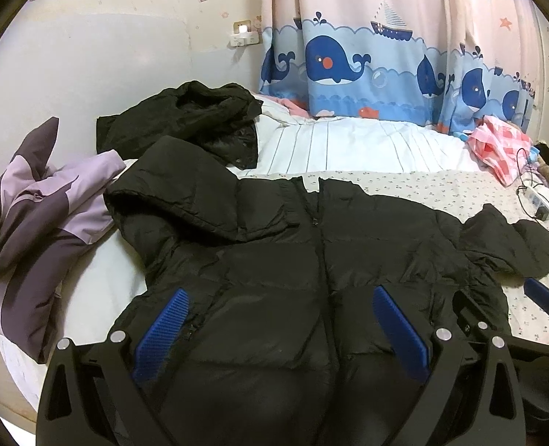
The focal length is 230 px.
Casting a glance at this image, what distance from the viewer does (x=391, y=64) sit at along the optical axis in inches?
28.59

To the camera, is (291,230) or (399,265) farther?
(291,230)

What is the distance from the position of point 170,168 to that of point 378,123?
87.6 centimetres

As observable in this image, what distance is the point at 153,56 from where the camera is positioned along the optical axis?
675 millimetres

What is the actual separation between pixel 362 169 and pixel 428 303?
1.594 ft

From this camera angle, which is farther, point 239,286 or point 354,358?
point 239,286

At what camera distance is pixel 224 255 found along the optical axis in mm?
319

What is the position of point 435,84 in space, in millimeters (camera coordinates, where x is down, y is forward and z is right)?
(-731, 784, 840)

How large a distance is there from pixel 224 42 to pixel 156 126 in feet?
2.534

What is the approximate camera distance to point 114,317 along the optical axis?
8.97 inches

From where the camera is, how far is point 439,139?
68.6cm

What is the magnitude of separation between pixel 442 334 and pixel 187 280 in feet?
0.850

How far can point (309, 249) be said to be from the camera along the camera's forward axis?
34.9cm

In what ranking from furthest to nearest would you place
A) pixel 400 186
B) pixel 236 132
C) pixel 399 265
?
1. pixel 236 132
2. pixel 400 186
3. pixel 399 265

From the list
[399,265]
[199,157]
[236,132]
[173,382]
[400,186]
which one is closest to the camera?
[173,382]

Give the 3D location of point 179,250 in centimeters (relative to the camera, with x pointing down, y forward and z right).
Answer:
(3.6, 28.1, -12.8)

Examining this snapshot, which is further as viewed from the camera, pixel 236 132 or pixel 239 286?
pixel 236 132

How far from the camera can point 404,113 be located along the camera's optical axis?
2.773 ft

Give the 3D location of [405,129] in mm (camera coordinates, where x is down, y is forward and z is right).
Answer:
(-376, 739, 523)

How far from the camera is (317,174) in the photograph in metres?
0.617

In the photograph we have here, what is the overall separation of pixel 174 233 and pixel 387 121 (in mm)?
971

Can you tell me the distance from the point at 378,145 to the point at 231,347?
74.7 cm

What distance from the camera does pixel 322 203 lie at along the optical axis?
1.486 feet
